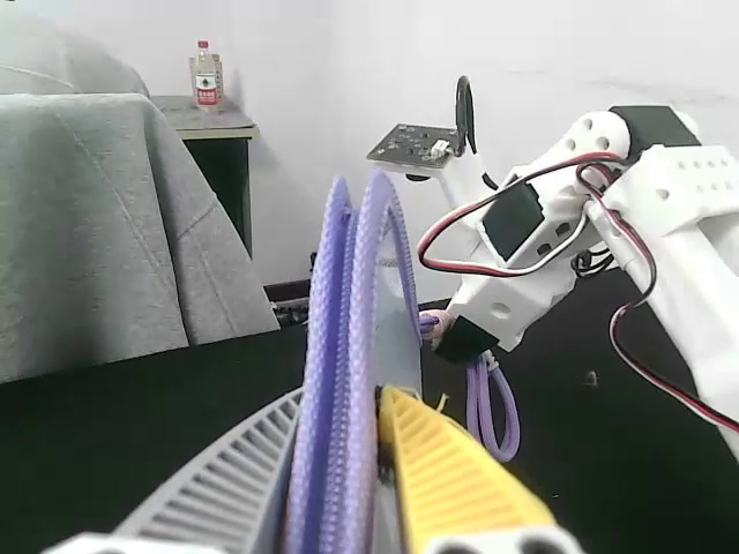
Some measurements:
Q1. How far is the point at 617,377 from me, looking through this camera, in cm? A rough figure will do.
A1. Approx. 58 cm

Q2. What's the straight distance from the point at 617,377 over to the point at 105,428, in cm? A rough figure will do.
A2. Approx. 52 cm

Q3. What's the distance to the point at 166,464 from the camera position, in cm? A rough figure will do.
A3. Approx. 43 cm

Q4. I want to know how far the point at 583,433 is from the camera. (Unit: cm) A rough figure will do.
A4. Approx. 49 cm

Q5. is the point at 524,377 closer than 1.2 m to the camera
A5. Yes

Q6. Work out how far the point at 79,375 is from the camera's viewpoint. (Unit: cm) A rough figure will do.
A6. Approx. 54 cm

